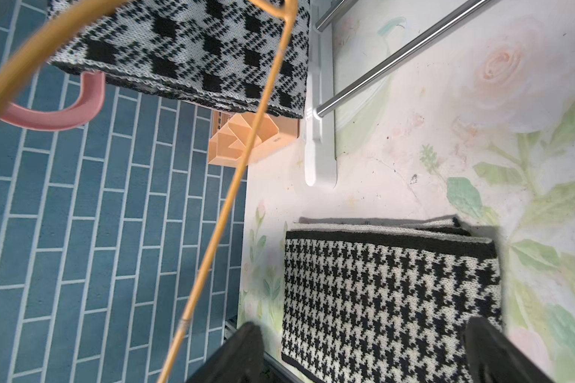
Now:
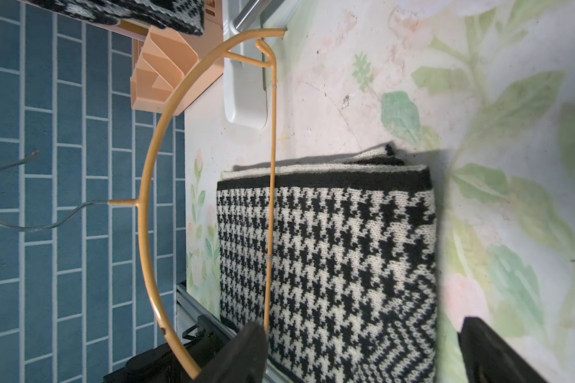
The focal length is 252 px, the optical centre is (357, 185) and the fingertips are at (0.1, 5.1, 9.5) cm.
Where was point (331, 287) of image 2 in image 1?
[406, 331]
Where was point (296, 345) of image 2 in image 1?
out of view
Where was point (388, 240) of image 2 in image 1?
[460, 295]
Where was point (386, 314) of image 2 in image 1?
[460, 357]
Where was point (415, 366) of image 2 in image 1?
out of view
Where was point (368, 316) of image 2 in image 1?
[443, 358]
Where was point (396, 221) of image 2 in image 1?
[468, 280]
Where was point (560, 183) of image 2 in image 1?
out of view
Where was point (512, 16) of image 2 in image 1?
[553, 138]
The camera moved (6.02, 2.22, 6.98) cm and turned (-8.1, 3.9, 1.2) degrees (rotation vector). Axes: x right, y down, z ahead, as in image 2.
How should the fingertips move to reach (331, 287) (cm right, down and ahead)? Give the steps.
Same point in image 1: (406, 331)
Lens distortion: small
With the camera's turn undone = (406, 331) rotated by (8.1, -3.9, -1.2) degrees = (388, 285)
Parallax in x = 388 − 331 = 57 px
Pixels from centre = 388 − 357 = 31 px
Depth = (focal length × move right − pixels from centre × move ahead) ÷ parallax = (252 × 6.02 − 31 × 6.98) ÷ 57 = (1517.04 − 216.38) ÷ 57 = 1300.66 ÷ 57 = 22.8 cm
Right of the camera ≈ -2.3 cm
Down from the camera ≈ 8.5 cm
From the fingertips = (right, down, depth) − fingertips = (-2.3, 8.5, 22.8) − (0.1, 5.1, 9.5) = (-2.4, 3.4, 13.3) cm
Would the fingertips close on that exact spot? no
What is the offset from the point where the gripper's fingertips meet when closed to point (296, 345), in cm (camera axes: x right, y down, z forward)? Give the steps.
Same point in image 1: out of view, so can't triangulate
Depth by eye ≈ 26.7 cm
Right of the camera ≈ -6.4 cm
Down from the camera ≈ 15.8 cm
From the fingertips = (right, down, depth) − fingertips = (-6.4, 15.8, 26.7) − (0.1, 5.1, 9.5) = (-6.5, 10.7, 17.2) cm
Would the fingertips close on that exact spot? no
